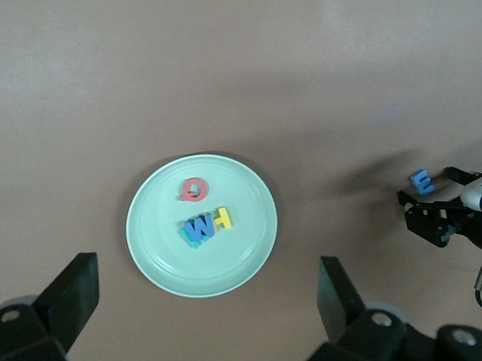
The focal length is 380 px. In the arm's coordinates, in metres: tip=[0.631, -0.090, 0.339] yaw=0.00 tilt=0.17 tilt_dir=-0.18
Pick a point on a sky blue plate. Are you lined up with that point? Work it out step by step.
Sky blue plate: at (211, 270)
Spot straight below the gripper: (183, 151)
Offset right in the image: about 0.033 m
Offset up in the image: about -0.171 m
Image right, in the arm's axes = (cos(yaw), sin(yaw)) = (cos(0.00), sin(0.00)) = (1.000, 0.000)
Image up, in the arm's axes = (-sin(yaw), cos(yaw)) = (0.000, 1.000)
Move = offset right * image right + offset up * image up = 0.033 * (1.000, 0.000) + (-0.171) * (0.000, 1.000) = (0.033, -0.171) m
Target = tip + move = (0.631, -0.090) + (0.033, -0.171) = (0.664, -0.261) m
Distance to move = sqrt(0.033^2 + (-0.171)^2) = 0.174 m
Lined up (within 0.02 m)? 0.174 >= 0.02, so no
